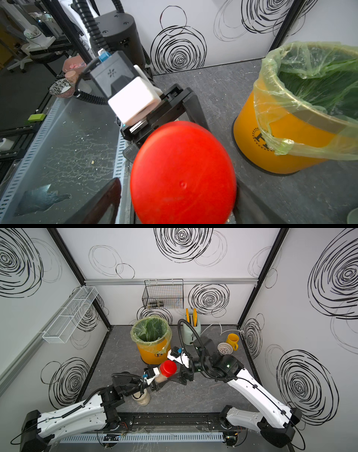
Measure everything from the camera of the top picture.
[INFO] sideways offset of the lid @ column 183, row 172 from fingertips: right: 4 millimeters
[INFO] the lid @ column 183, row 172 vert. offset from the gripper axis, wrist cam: up: 28 millimeters
